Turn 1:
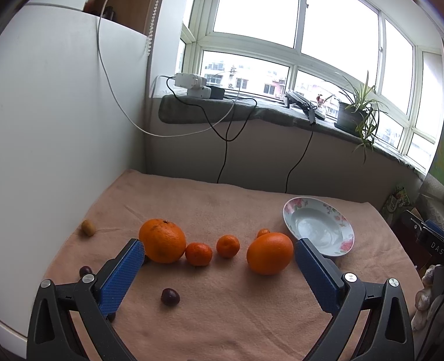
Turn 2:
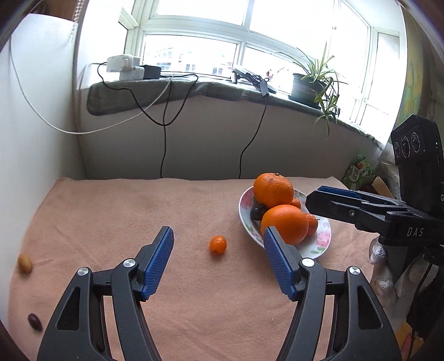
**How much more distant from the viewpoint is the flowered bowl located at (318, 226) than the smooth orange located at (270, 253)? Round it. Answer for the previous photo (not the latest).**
13 cm

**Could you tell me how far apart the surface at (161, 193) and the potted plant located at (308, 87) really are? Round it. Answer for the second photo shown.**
61 cm

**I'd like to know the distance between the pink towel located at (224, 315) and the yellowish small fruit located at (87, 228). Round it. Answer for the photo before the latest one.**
27 cm

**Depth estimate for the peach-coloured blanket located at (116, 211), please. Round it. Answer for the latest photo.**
26 cm

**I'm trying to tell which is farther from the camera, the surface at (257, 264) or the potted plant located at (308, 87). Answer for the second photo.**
the potted plant located at (308, 87)

